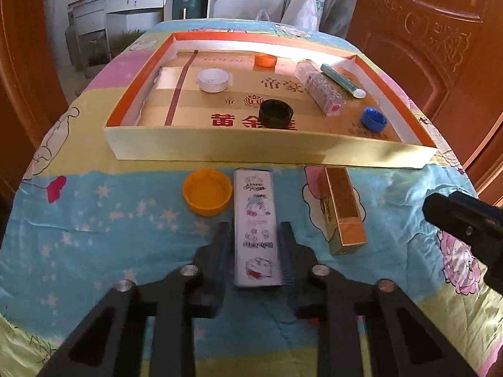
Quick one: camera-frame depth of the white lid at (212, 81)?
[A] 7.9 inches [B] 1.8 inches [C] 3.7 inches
A
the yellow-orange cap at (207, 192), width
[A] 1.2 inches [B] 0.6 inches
A
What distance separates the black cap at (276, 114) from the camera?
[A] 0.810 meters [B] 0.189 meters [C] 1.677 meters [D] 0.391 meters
B
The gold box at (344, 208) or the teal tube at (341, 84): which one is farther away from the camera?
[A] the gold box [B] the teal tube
B
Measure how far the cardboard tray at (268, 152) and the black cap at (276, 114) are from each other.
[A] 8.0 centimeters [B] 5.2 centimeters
B
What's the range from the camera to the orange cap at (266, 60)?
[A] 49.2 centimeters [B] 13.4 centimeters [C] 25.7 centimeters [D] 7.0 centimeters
C
